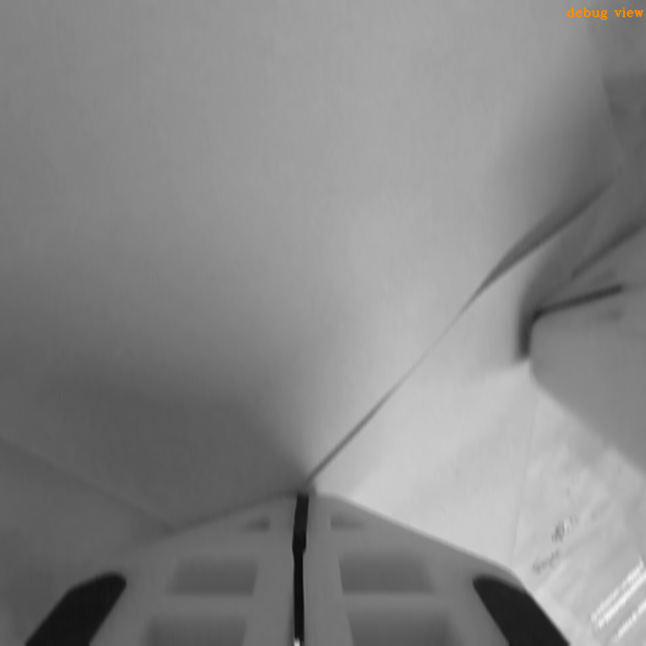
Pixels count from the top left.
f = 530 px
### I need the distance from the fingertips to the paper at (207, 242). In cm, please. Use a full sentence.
The gap between the jaw tips and the paper at (207, 242) is about 5.3 cm.

